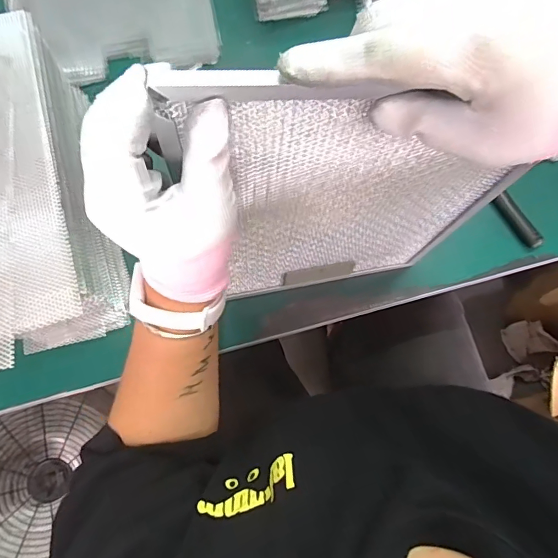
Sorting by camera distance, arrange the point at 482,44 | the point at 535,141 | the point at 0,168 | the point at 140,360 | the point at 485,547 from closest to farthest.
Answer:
the point at 482,44, the point at 535,141, the point at 485,547, the point at 140,360, the point at 0,168

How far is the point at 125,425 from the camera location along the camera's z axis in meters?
0.353

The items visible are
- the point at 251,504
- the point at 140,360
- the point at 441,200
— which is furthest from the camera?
the point at 441,200

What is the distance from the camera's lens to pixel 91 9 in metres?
0.627

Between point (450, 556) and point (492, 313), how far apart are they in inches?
45.72

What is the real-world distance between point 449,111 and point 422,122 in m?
0.014

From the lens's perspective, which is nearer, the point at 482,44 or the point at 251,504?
the point at 482,44

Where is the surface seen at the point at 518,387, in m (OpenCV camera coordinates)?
(0.650, 0.294, 1.184)

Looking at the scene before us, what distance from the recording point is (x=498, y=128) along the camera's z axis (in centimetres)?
20.0

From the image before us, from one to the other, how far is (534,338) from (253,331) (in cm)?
98.7

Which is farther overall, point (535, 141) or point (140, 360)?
point (140, 360)

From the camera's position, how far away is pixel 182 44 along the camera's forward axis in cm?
62.3

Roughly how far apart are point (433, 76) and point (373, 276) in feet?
1.270

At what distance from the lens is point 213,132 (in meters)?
0.223

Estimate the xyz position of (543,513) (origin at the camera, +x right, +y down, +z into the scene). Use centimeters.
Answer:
(13.9, 12.3, 22.9)

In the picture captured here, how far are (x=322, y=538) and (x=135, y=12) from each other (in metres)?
0.699

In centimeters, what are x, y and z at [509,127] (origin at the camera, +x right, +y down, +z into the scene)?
(10.5, -6.9, 19.8)

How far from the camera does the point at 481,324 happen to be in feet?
4.250

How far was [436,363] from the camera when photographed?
63.3cm

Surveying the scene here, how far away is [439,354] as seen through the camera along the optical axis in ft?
2.100

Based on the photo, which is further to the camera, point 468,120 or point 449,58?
point 468,120

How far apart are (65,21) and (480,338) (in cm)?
125.5

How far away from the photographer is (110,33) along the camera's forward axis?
62.4cm
